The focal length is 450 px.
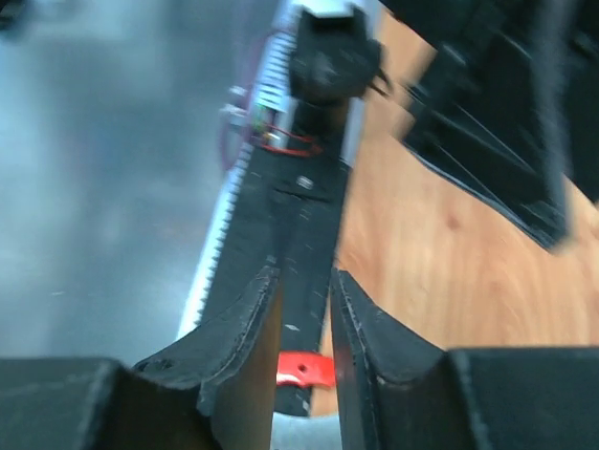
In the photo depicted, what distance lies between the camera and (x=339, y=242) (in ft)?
1.522

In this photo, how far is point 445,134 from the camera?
0.202 meters

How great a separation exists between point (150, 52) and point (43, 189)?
0.702 feet

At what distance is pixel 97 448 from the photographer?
0.034m

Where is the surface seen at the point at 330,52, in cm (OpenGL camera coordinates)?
(2.7, 15.0, -39.3)

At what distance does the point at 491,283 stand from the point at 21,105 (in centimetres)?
55.9

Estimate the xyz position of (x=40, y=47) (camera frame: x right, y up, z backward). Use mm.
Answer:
(-323, 221, -564)

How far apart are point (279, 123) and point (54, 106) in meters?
0.261

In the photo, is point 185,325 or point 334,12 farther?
point 185,325

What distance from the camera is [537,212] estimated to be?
190 millimetres

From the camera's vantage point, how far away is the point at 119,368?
0.037 metres

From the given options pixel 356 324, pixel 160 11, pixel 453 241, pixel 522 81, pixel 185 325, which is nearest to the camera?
pixel 356 324

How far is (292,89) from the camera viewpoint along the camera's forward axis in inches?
16.63

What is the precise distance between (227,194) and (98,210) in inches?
5.27

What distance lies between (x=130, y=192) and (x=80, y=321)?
14.0 cm

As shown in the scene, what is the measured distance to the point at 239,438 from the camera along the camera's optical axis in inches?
2.85

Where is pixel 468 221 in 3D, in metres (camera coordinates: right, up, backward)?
(0.182, 0.003, -0.478)

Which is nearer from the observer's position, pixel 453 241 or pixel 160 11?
pixel 453 241

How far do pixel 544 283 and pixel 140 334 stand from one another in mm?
400

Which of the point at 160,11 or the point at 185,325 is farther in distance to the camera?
the point at 160,11

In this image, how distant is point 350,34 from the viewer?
1.302ft

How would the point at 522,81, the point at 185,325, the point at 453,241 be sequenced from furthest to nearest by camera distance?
the point at 453,241
the point at 185,325
the point at 522,81

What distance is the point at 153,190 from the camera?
482 millimetres
